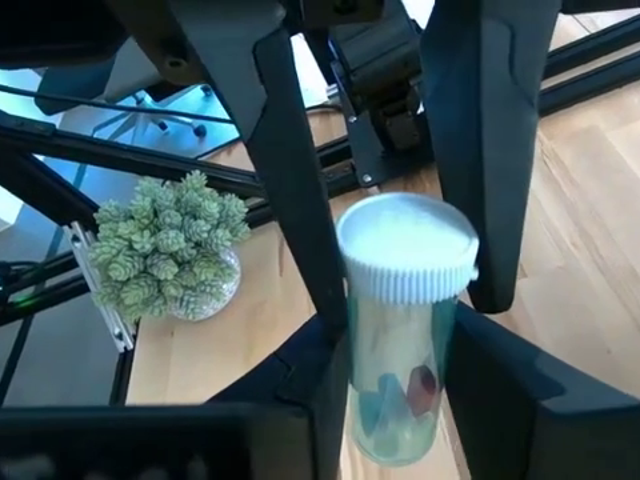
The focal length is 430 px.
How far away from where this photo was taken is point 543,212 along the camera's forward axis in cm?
37.8

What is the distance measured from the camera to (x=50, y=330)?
79.25 inches

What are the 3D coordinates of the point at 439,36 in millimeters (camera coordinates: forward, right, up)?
(82, 23, 40)

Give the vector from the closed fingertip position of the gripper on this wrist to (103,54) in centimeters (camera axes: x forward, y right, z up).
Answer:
(0.9, -7.6, 6.7)

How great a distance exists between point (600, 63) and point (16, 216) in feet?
10.389

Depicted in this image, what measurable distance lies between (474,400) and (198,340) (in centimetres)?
42.7

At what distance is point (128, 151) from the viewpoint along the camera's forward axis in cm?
44.0

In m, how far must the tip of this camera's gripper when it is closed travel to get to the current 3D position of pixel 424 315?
0.029

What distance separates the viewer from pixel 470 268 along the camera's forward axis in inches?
2.98

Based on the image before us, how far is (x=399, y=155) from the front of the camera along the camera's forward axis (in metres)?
0.468

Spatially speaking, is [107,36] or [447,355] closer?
[447,355]

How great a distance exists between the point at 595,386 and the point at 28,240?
2.988 meters

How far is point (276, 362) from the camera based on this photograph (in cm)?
7.2

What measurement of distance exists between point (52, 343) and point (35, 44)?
2.195 meters

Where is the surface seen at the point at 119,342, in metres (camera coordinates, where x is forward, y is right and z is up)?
(0.507, -0.226, -0.116)

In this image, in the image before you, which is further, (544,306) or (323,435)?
(544,306)

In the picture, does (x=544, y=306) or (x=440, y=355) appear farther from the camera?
(x=544, y=306)

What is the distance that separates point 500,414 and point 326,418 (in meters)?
0.028

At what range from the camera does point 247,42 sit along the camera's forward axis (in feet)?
0.257

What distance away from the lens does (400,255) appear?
2.95 inches

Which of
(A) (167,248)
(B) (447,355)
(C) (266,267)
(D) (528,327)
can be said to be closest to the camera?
(B) (447,355)

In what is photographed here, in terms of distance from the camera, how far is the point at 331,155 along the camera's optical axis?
1.688 feet

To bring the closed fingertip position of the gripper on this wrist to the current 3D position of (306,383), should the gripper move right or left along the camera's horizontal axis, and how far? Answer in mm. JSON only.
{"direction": "left", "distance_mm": 22}

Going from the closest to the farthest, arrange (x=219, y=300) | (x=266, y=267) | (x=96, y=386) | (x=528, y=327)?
1. (x=528, y=327)
2. (x=219, y=300)
3. (x=266, y=267)
4. (x=96, y=386)

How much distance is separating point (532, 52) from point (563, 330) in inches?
12.00

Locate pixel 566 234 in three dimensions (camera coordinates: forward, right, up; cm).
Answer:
(35.8, 21.5, 0.5)

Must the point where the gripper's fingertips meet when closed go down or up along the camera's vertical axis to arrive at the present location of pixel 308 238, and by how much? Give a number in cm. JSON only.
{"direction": "up", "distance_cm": 1.9}
